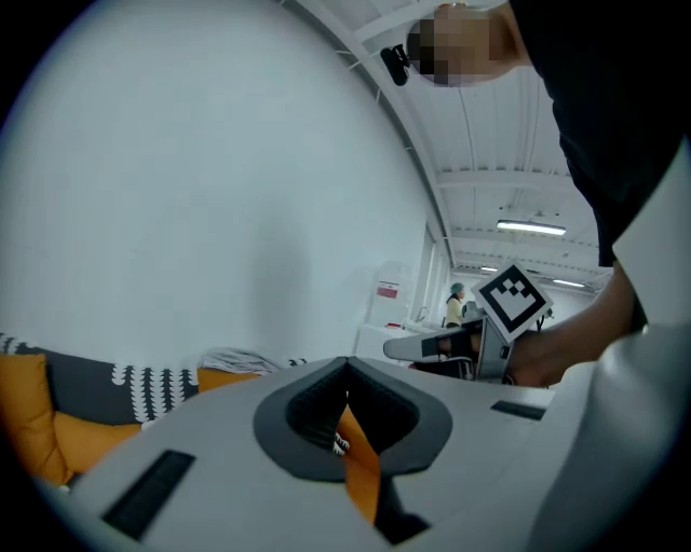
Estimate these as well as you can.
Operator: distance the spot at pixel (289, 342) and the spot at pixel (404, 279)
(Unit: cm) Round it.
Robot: About 78 centimeters apart.
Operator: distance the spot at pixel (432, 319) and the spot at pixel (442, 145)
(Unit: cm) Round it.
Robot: About 379 centimeters apart.
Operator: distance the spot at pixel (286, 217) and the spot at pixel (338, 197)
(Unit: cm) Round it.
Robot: About 35 centimeters apart.
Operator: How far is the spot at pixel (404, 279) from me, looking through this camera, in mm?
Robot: It's roughly 1039 millimeters from the lens.
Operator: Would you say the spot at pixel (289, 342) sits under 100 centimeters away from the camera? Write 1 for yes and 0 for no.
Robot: 1
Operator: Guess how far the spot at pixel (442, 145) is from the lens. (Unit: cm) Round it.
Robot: 144 centimeters, roughly.
